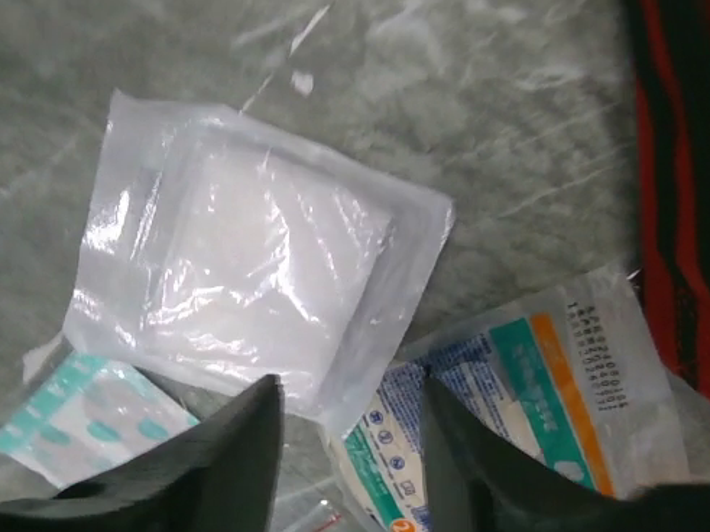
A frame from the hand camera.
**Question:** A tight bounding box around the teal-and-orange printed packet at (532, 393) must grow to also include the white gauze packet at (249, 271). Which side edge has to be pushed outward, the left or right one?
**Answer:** left

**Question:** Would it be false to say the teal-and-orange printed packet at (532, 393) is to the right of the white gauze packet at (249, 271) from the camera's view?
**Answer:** no

